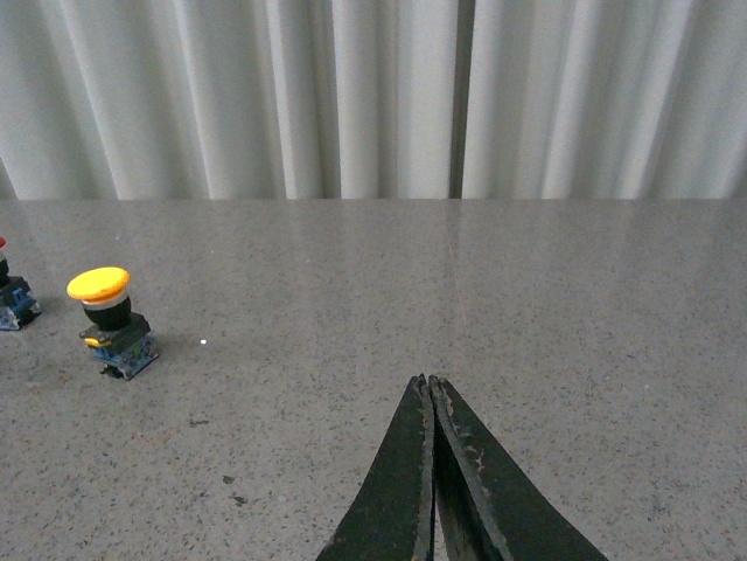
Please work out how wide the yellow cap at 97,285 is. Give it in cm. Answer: 3.6 cm
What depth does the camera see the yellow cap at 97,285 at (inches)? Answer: 12.1 in
